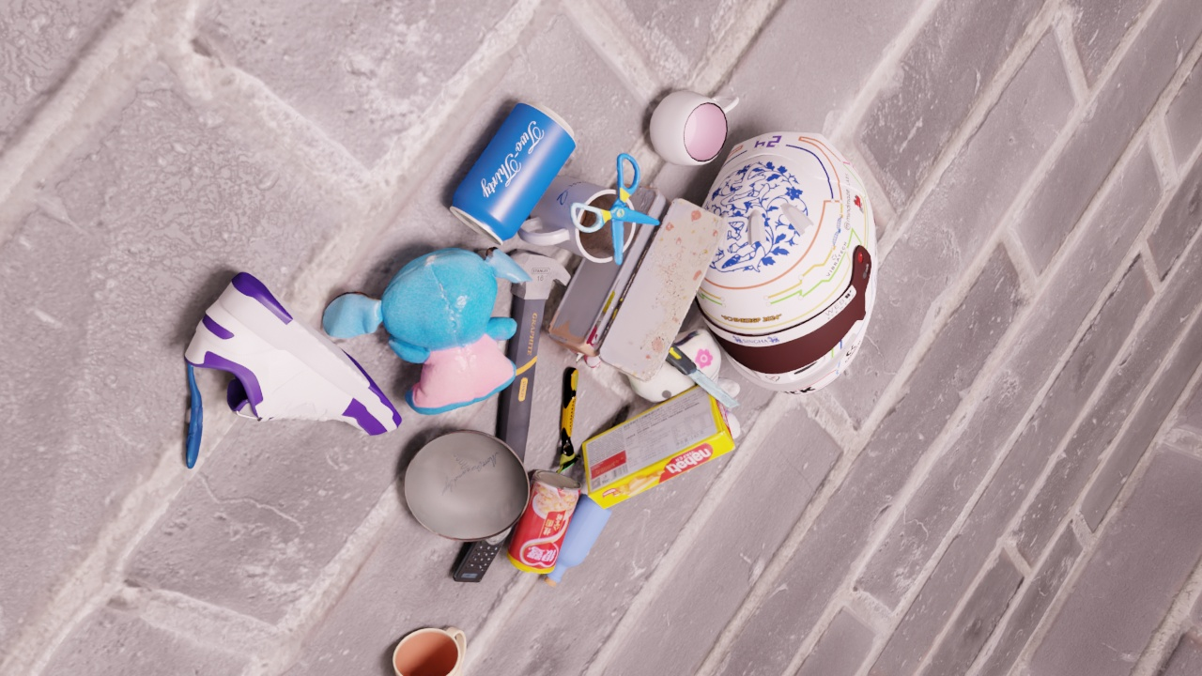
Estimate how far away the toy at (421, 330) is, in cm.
93.0
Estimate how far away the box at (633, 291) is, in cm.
101.6
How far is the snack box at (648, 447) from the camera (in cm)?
112.6
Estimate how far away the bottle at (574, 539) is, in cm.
119.2
